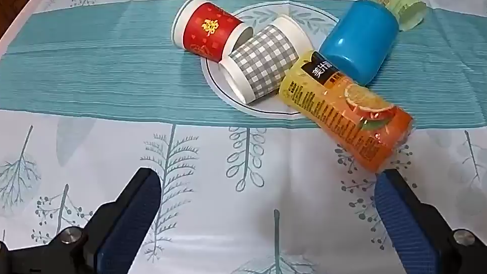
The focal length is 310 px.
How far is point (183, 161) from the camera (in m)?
0.295
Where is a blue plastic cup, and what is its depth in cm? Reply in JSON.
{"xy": [356, 46], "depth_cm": 31.4}
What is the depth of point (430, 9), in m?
0.442
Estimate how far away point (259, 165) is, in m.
0.292
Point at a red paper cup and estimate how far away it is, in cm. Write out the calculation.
Position in the image: (203, 27)
Opposite edges: (197, 54), (223, 10)
Size in pixels = sqrt((223 - 197)^2 + (54 - 10)^2) = 51 px
Physical size ≈ 5.8 cm
Depth = focal length * physical size / size in pixels = 310 * 5.8 / 51 = 35.3 cm
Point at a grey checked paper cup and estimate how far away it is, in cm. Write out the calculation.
Position in the image: (256, 69)
Opposite edges: (250, 38), (281, 79)
Size in pixels = sqrt((281 - 250)^2 + (79 - 38)^2) = 51 px
Physical size ≈ 5.3 cm
Depth = focal length * physical size / size in pixels = 310 * 5.3 / 51 = 32.2 cm
